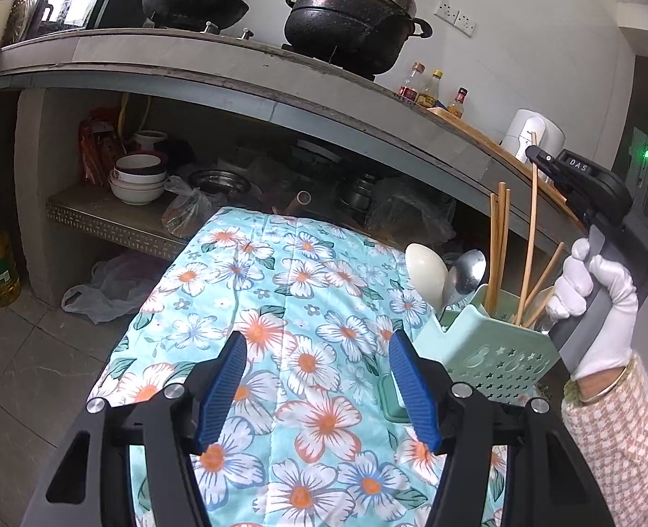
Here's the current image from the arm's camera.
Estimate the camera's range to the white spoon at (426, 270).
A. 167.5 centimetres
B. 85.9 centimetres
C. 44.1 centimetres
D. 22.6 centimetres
D.
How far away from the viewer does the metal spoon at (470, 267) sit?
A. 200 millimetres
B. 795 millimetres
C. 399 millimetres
A.
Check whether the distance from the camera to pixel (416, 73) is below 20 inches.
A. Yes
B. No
B.
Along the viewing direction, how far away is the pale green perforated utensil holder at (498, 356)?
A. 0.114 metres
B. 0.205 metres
B.
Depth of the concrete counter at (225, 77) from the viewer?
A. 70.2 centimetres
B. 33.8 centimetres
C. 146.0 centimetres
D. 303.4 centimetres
B.
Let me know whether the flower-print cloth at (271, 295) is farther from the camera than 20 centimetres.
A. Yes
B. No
A.
